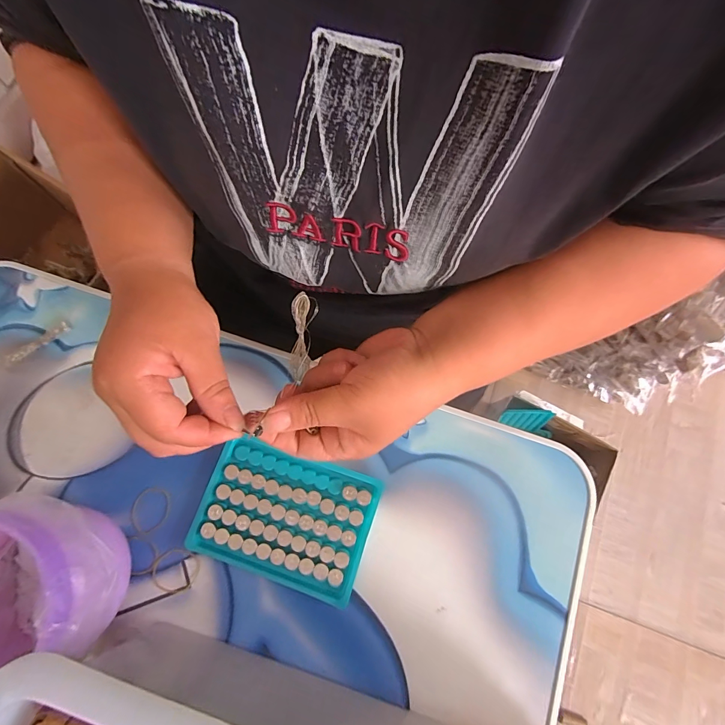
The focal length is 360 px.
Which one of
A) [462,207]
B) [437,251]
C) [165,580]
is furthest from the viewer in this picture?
[165,580]

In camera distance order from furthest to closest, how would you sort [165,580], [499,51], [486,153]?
[165,580] > [486,153] > [499,51]

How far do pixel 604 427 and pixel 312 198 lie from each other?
890 mm

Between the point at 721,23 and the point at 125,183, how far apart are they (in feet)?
0.934

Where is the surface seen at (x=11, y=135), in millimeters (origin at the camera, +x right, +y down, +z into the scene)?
(-892, -577, 910)

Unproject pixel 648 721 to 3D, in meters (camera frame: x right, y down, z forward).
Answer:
(0.573, 0.720, 0.719)

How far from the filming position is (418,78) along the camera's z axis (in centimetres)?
15.7

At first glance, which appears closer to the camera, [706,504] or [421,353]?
[421,353]

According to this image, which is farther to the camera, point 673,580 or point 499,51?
point 673,580

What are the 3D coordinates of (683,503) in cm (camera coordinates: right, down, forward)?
(72.2, 31.8, 80.7)

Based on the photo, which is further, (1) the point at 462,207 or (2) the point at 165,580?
(2) the point at 165,580

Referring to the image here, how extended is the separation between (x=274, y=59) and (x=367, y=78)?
4.1 cm

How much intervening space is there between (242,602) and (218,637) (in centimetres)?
2.9

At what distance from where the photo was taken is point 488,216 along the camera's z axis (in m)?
0.185

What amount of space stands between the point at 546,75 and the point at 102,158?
24.8cm

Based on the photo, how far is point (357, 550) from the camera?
0.274m

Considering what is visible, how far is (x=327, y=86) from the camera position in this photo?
16.5cm

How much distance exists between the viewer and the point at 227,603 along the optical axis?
27.3cm

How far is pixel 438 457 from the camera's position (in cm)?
30.4

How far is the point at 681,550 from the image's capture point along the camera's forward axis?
0.788m

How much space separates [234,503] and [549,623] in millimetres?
256

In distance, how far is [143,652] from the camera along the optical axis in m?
0.252

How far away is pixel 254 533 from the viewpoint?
276 millimetres
